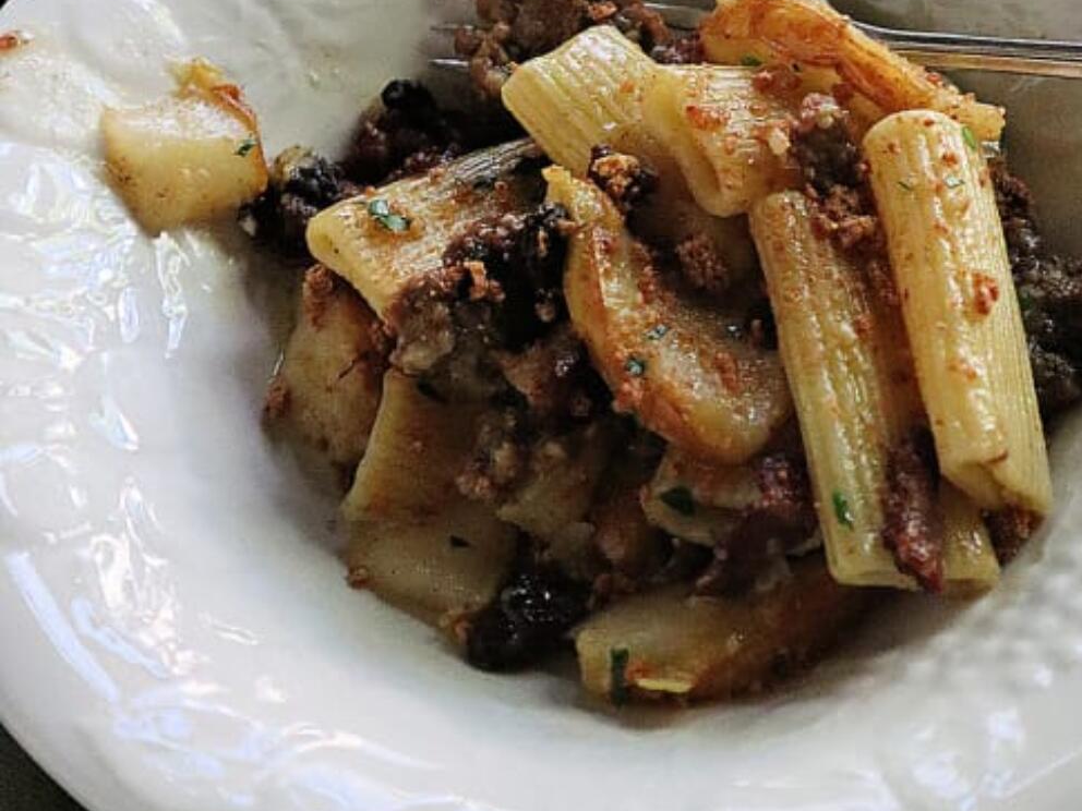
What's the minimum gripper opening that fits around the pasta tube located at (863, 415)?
16 mm.
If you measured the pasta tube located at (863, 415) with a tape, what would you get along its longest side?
56 mm.
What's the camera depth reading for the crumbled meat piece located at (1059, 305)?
414 mm.
